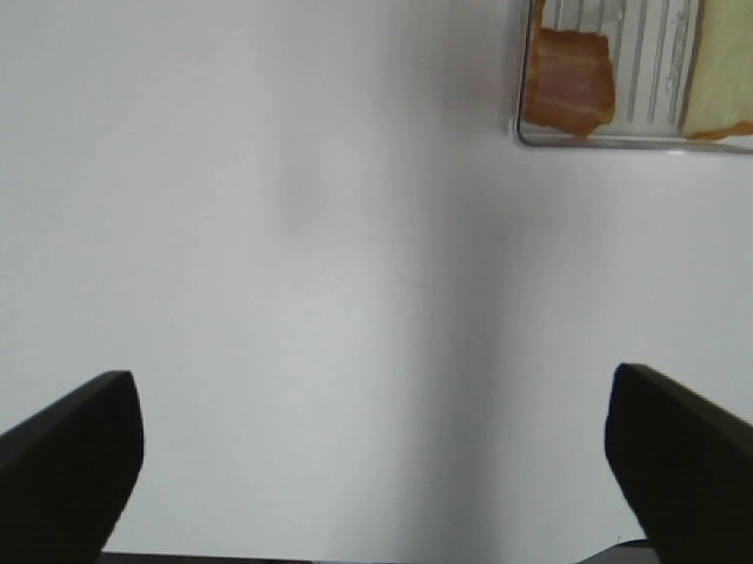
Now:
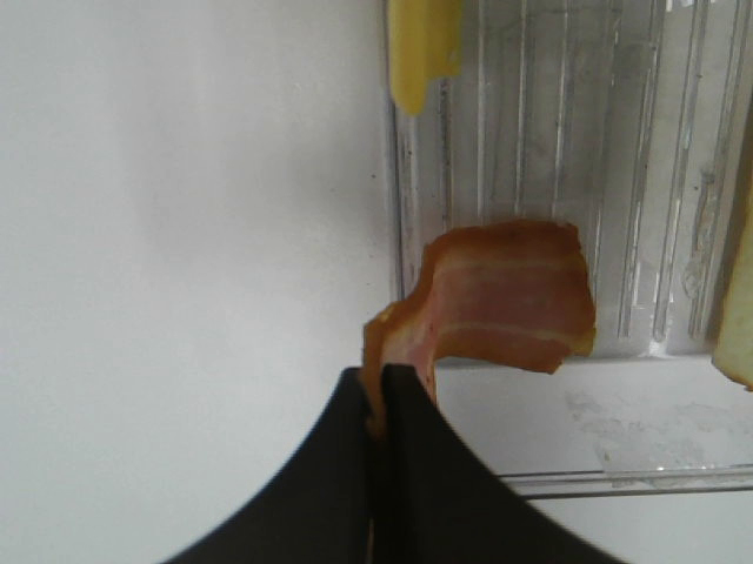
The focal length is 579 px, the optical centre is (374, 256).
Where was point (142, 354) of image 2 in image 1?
[334, 105]
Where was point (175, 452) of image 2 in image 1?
[340, 181]
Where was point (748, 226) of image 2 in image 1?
[702, 41]
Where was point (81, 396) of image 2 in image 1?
[290, 132]
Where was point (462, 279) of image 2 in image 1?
[539, 63]
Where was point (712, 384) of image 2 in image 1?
[682, 158]
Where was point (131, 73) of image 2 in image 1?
out of view
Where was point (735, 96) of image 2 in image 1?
out of view
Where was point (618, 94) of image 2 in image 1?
out of view
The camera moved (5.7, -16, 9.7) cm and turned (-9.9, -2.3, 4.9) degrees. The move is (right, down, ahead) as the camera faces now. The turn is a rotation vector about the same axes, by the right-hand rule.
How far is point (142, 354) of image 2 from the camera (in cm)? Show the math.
Same point in image 1: (334, 105)
Lens distortion: small
With the camera's turn undone = (334, 105) rotated by (9.9, 2.3, -4.9) degrees = (338, -4)
Parallax in y = -4 - 354 = -358 px
Pixels from centre = -4 - 256 = -260 px
Depth = (focal length * move down - pixels from centre * move ahead) / parallax = (579 * (-16) - (-260) * 9.7) / (-358) = (-9264 - (-2522)) / (-358) = -6742 / (-358) = 18.8 cm
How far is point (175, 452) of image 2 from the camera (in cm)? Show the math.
Same point in image 1: (340, 181)
Lens distortion: small
With the camera's turn undone = (340, 181) rotated by (9.9, 2.3, -4.9) degrees = (352, 79)
Parallax in y = 79 - 452 = -373 px
Pixels from centre = 79 - 256 = -177 px
Depth = (focal length * move down - pixels from centre * move ahead) / parallax = (579 * (-16) - (-177) * 9.7) / (-373) = (-9264 - (-1716.9)) / (-373) = -7547.1 / (-373) = 20.2 cm
